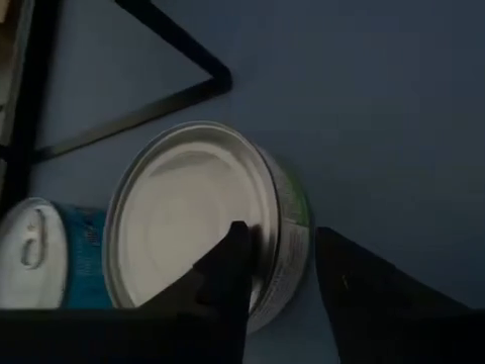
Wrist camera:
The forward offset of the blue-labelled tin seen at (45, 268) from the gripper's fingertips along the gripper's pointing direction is 0.036 m.
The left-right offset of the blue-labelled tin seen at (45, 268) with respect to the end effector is 0.113 m to the left.
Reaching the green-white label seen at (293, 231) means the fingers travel 0.000 m to the right, 0.007 m up and 0.006 m back.
